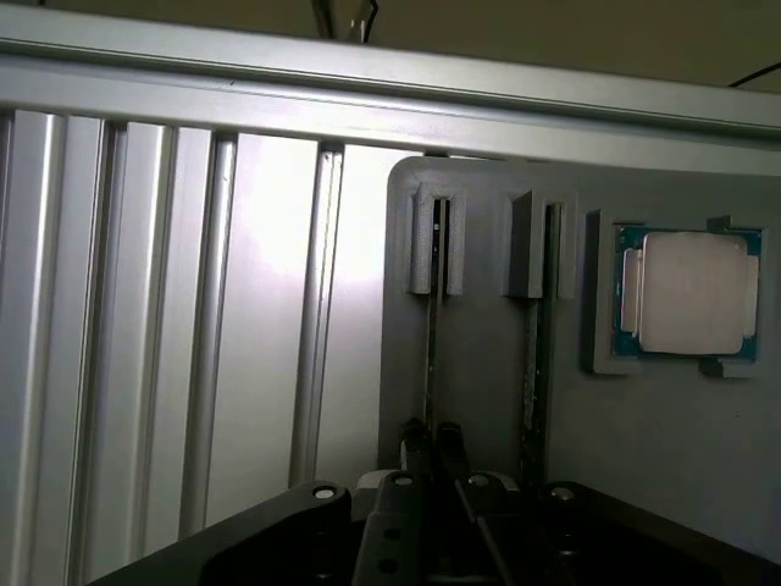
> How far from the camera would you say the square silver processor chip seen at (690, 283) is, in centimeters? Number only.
16.2
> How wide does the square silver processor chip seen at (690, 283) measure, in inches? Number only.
1.9
